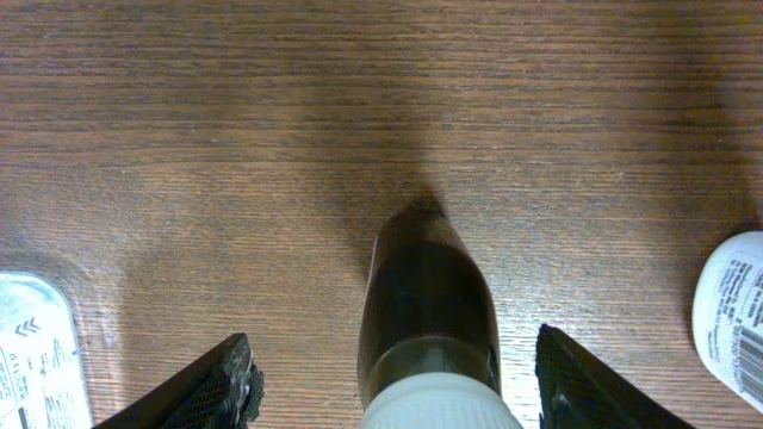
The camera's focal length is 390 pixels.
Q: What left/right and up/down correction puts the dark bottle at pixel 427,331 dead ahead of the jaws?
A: right 1.0 cm, then up 1.9 cm
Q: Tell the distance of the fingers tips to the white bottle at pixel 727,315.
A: 13.2 cm
